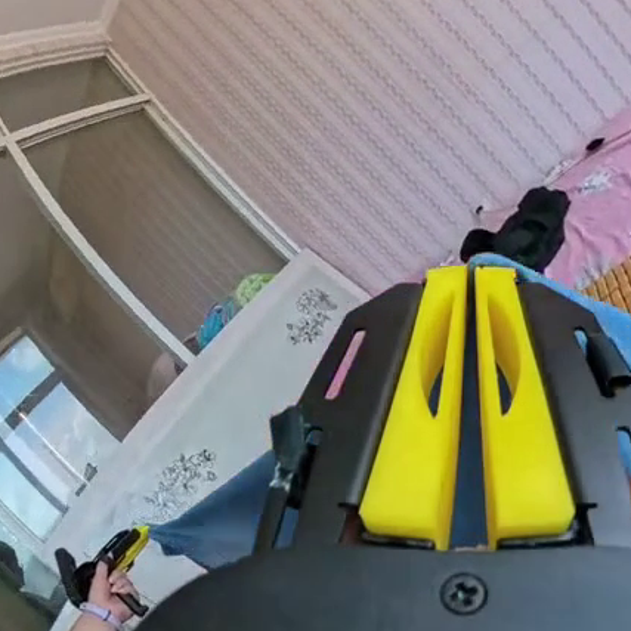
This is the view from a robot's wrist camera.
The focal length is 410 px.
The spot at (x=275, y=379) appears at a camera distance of six feet.
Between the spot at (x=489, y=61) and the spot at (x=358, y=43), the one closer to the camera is the spot at (x=489, y=61).
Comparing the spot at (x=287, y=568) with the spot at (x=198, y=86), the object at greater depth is the spot at (x=198, y=86).
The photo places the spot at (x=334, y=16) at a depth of five feet.
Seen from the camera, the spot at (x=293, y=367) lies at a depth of six feet.
